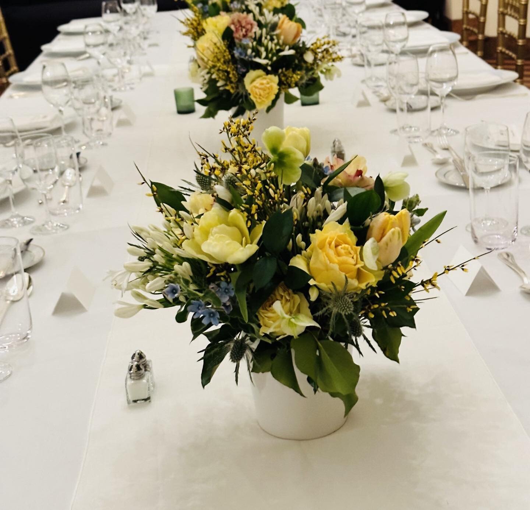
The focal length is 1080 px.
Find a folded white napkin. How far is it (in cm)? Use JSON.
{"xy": [476, 79], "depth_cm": 230.8}
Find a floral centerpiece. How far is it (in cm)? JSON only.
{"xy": [283, 261], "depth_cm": 109.1}
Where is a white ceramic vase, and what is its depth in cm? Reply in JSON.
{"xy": [295, 408], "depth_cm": 116.5}
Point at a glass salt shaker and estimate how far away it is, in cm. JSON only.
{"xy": [138, 383], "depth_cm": 126.2}
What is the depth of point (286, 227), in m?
1.057
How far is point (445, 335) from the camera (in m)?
1.344
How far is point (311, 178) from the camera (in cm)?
114.0
